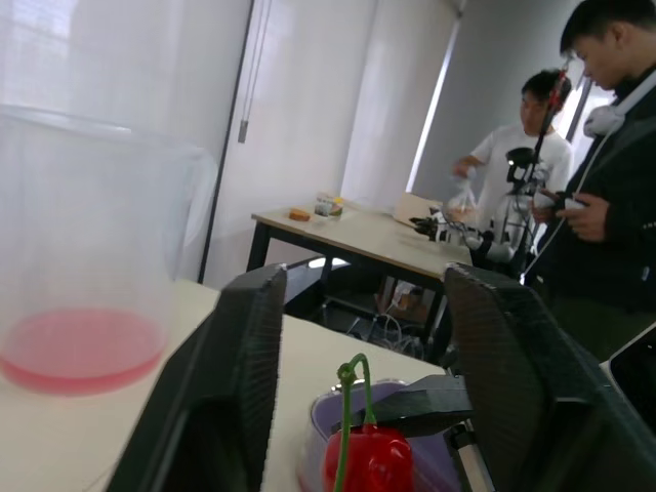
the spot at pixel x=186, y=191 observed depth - 427 millimetres
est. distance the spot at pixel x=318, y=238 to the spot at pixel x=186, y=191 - 922 millimetres
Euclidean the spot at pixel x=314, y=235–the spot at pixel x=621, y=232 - 840 millimetres
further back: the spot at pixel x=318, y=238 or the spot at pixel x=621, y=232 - the spot at pixel x=318, y=238
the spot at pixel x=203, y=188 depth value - 490 millimetres
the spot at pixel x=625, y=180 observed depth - 904 millimetres
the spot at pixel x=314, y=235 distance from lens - 1345 millimetres
